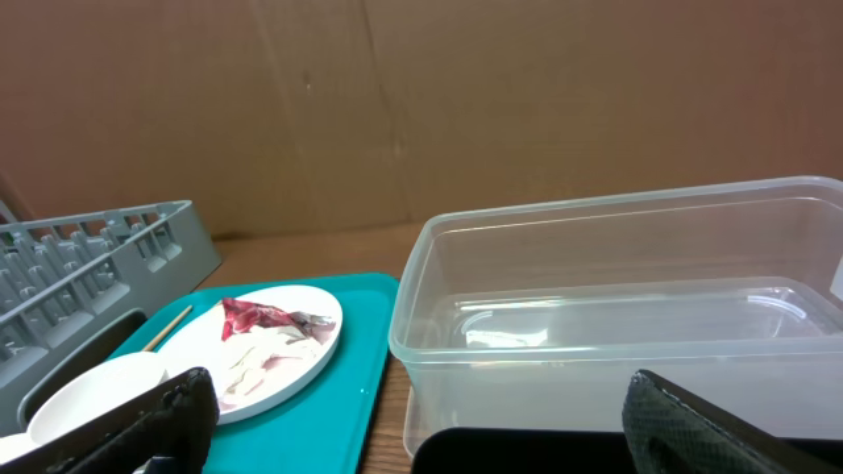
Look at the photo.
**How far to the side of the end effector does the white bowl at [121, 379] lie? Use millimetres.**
209 millimetres to the left

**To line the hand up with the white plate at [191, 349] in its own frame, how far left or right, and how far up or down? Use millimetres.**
232 millimetres to the left, 215 millimetres down

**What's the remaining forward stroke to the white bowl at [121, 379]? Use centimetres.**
15.5 centimetres

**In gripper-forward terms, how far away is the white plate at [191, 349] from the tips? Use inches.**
10.7 inches

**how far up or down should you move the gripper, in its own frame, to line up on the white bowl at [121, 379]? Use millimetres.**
145 millimetres down

